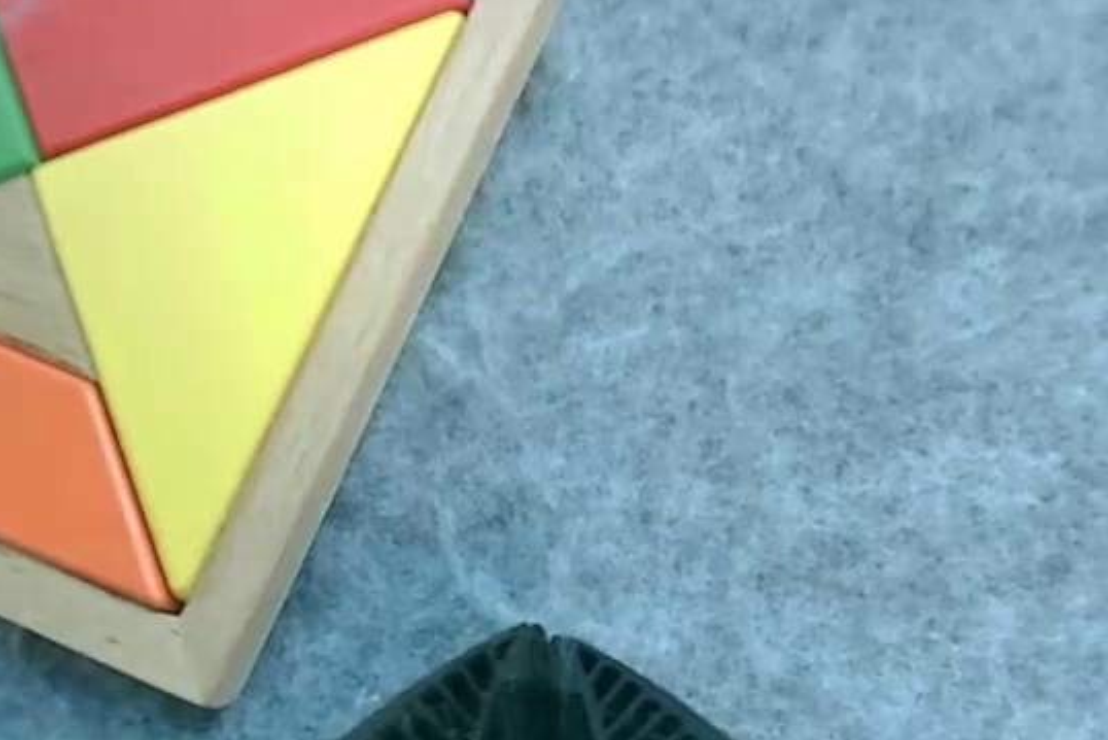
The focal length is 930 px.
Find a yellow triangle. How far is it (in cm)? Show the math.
Pixel: (204, 225)
Edges: (38, 170), (324, 308)
Span in pixels = sqrt((324 - 38)^2 + (308 - 170)^2) = 318 px
Actual span ≈ 4.7 cm
Distance = focal length * actual span / span in pixels = 930 * 4.7 / 318 = 13.7 cm
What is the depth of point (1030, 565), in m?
0.14
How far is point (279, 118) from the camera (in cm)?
13.8
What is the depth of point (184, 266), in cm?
13.4
